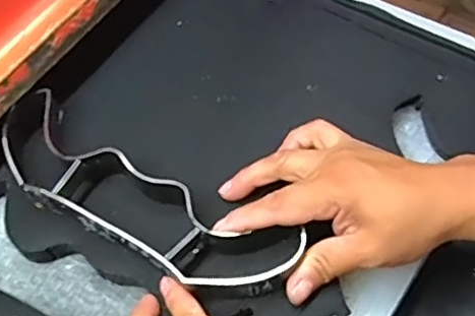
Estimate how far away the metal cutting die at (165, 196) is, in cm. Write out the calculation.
Edge pixels: (4, 123), (284, 275)
Actual size ≈ 21.3 cm
Size in pixels = √((284 − 4)² + (275 − 123)²) = 319 px
Focal length ≈ 610 px
Depth = focal length × actual size ÷ size in pixels = 610 × 21.3 ÷ 319 = 40.7 cm
